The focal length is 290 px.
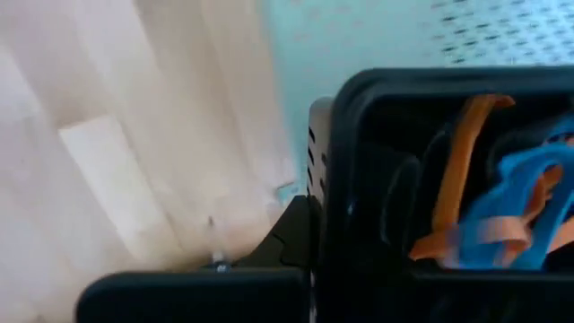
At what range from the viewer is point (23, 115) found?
22.0 cm

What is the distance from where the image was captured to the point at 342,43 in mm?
284

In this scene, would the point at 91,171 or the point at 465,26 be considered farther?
the point at 465,26

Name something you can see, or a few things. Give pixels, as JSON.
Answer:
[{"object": "black tray", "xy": [448, 179]}]

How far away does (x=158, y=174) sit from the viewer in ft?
0.88

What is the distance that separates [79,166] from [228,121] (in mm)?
131

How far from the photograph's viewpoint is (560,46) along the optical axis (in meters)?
0.37

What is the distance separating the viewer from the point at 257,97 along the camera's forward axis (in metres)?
0.27

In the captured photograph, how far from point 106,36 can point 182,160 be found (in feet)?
0.38

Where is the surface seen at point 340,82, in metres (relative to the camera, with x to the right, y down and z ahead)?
(0.056, -0.079, 0.297)

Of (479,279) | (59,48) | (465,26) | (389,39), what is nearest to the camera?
(479,279)

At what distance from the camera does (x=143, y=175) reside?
0.26m

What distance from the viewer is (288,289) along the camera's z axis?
0.112 ft

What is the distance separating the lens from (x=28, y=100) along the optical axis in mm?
219

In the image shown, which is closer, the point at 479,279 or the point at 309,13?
the point at 479,279

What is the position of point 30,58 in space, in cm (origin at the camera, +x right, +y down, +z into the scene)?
(-18.7, -7.4, 21.2)

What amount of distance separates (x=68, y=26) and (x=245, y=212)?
0.707 feet

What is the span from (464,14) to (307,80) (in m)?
0.20
